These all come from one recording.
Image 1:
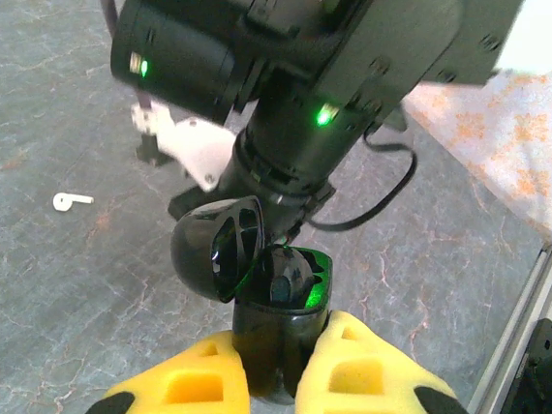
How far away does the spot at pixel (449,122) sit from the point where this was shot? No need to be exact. Around 70 cm
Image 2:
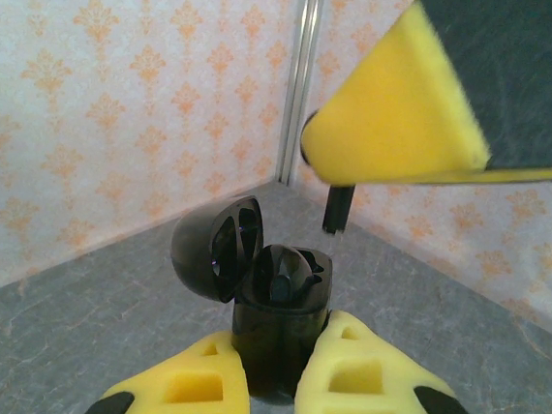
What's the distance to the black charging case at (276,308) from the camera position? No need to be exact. Around 7 cm
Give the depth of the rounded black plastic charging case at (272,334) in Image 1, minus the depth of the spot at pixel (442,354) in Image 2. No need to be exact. -46 cm
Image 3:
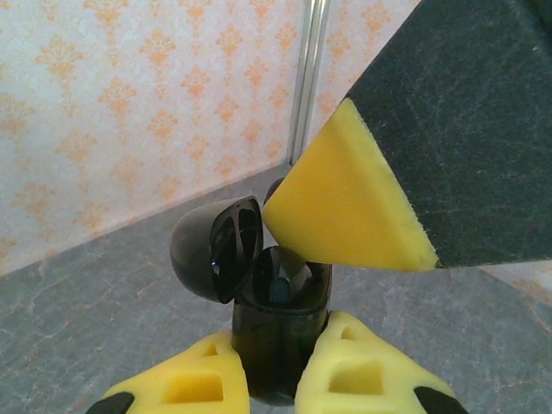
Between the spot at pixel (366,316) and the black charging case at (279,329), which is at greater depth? The spot at pixel (366,316)
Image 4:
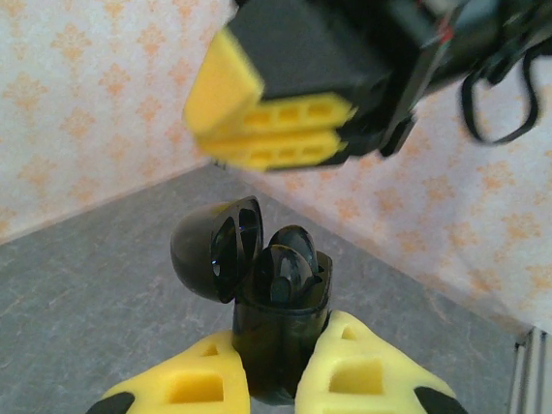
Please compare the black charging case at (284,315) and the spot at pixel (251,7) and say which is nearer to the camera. The black charging case at (284,315)
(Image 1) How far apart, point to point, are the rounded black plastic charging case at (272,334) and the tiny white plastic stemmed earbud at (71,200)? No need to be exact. Around 33 cm
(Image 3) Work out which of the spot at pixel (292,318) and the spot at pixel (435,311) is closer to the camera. The spot at pixel (292,318)
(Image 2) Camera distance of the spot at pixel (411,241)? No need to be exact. Around 78 cm
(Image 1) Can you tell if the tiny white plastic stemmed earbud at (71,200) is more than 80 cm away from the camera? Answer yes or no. No
